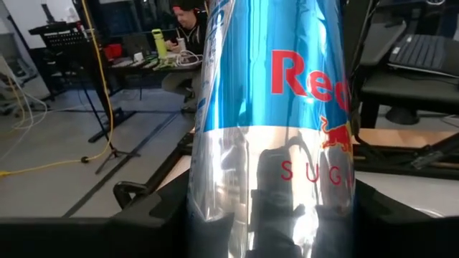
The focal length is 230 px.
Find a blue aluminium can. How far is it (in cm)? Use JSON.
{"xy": [271, 193], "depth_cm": 5.5}
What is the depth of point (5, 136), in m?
3.001
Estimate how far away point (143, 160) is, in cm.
214.3
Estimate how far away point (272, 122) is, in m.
0.060
